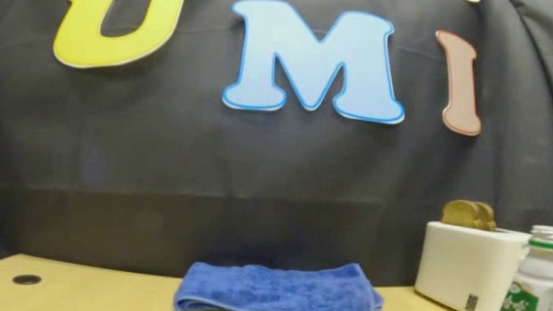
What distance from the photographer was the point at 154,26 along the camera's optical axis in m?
0.612

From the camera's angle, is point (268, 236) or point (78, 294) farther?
point (268, 236)

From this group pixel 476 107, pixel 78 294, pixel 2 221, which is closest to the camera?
pixel 78 294

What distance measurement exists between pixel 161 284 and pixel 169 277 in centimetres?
4.8

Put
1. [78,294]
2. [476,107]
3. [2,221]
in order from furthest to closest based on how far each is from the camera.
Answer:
[476,107] → [2,221] → [78,294]

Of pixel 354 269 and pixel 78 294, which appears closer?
pixel 78 294

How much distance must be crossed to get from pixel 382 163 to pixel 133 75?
0.562 m

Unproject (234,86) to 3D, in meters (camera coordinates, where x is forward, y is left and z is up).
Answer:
(0.614, 0.081, 0.162)

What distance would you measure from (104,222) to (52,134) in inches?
10.14

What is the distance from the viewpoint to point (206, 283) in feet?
1.538

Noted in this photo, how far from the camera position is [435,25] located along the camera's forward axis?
69.3 cm

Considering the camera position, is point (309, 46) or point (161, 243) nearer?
point (161, 243)

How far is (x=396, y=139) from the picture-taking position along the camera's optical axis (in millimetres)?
623

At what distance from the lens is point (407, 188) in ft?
2.009

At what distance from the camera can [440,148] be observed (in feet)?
2.067

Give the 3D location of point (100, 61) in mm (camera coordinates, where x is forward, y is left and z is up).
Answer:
(576, 370, 252)

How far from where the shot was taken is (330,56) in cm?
63.5

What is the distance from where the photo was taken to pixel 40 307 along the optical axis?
0.307 metres

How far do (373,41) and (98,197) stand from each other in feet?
2.333

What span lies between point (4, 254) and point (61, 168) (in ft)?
1.057

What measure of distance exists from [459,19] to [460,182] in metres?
0.554

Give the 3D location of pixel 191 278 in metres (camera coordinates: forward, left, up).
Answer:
(0.504, 0.153, -0.251)

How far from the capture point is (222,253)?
584 mm
